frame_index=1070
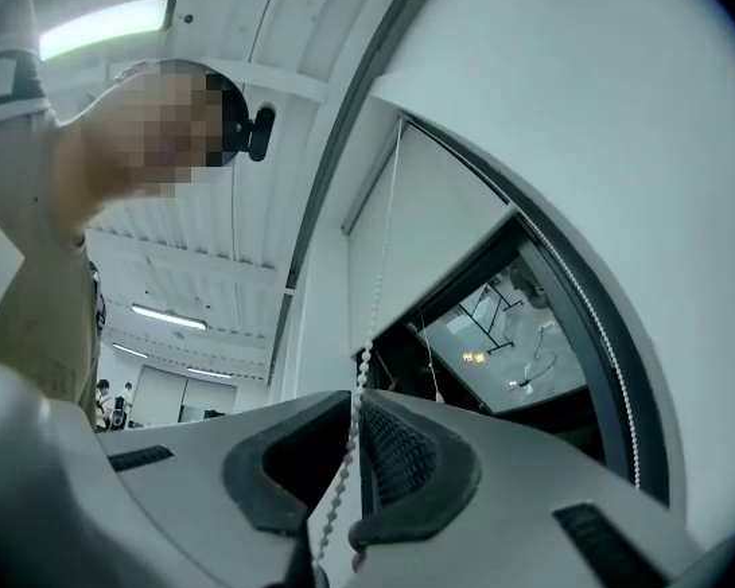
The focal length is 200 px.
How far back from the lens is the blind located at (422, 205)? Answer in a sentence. In camera coordinates, the blind located at (422, 205) has a depth of 0.62 metres.
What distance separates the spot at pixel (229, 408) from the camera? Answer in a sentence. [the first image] The spot at pixel (229, 408) has a depth from the camera of 4.79 metres.
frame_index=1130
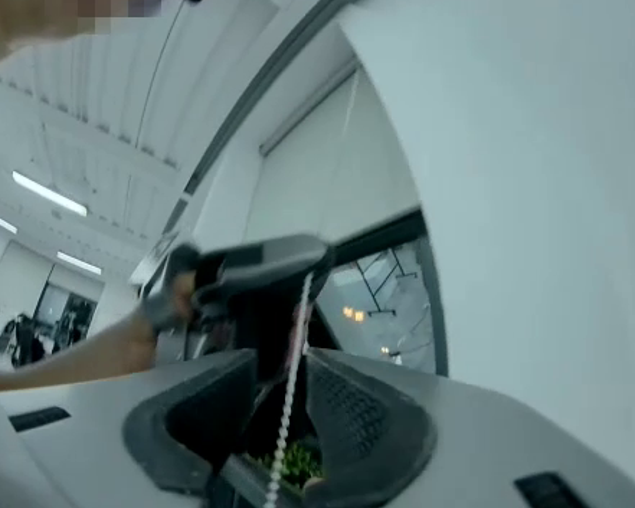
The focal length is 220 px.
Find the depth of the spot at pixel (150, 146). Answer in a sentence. The z-distance from the camera to the spot at pixel (150, 146) is 1.41 metres.
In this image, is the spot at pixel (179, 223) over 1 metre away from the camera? Yes.
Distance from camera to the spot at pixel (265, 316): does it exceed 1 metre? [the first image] Yes.
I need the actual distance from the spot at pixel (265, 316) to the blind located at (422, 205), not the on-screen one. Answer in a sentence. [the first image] The actual distance between the spot at pixel (265, 316) and the blind located at (422, 205) is close to 2.75 metres.
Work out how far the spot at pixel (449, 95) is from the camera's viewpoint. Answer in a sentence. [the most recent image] Along the camera's viewing axis, the spot at pixel (449, 95) is 0.17 metres out.
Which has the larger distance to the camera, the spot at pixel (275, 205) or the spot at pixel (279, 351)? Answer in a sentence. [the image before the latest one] Seen from the camera, of the spot at pixel (275, 205) and the spot at pixel (279, 351) the further one is the spot at pixel (279, 351).
